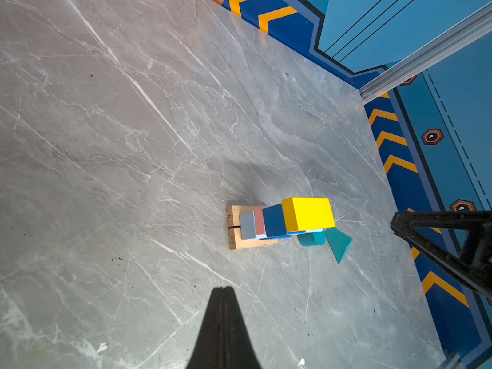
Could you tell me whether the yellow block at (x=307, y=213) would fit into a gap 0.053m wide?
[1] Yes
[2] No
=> [1]
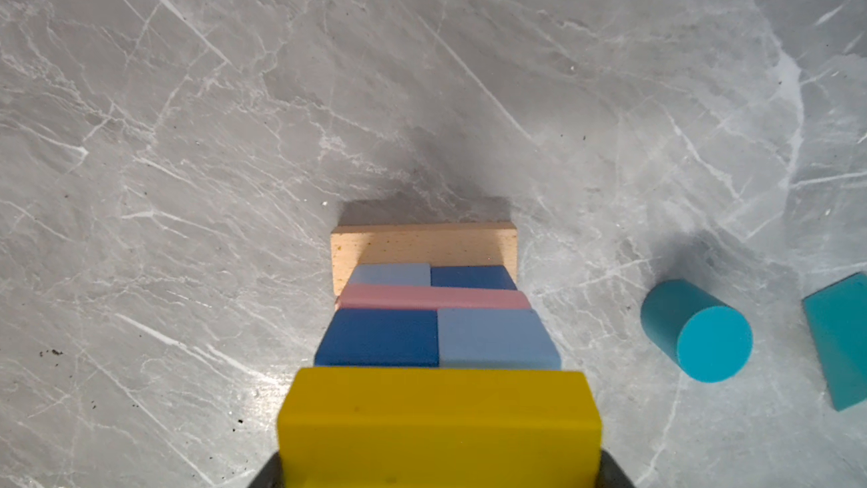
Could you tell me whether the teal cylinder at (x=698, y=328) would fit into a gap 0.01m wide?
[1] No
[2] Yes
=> [1]
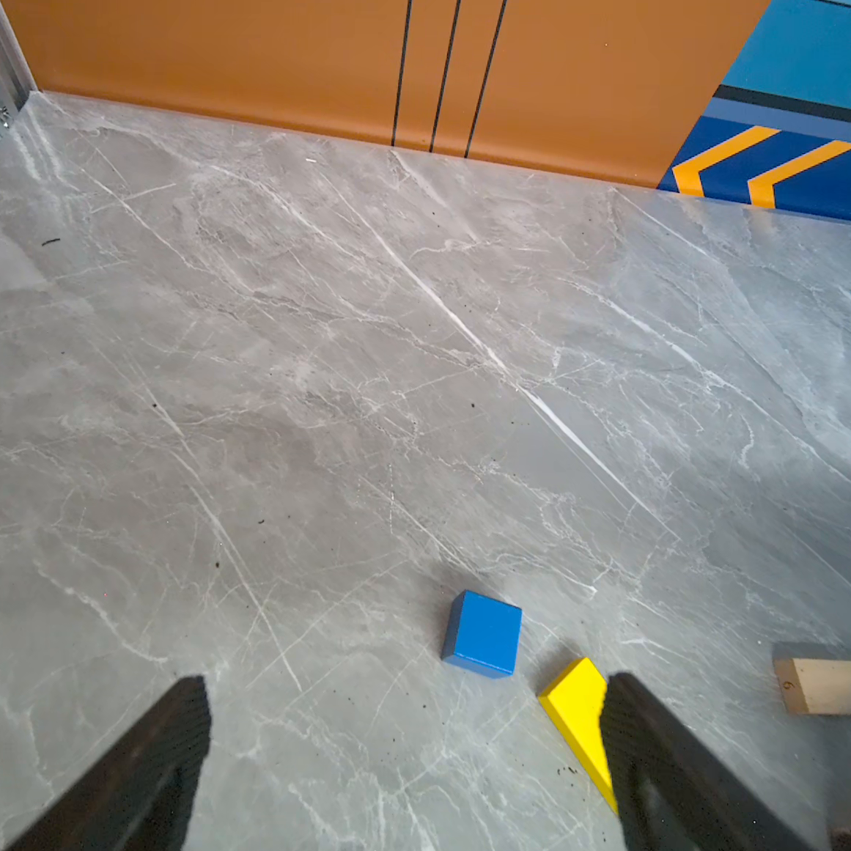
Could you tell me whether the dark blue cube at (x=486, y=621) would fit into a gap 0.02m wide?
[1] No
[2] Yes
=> [1]
